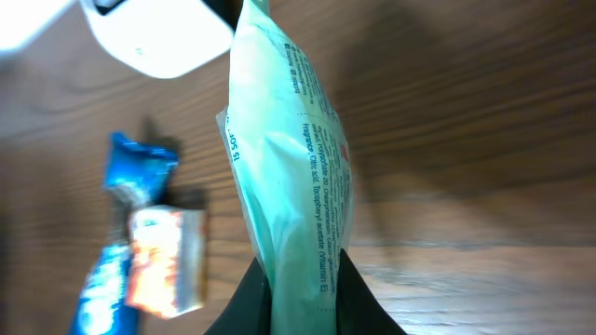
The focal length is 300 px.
Side to side, the width of the blue packet at (143, 163) is about 4.6 cm.
The blue packet at (143, 163) sits 23.9 cm from the camera.
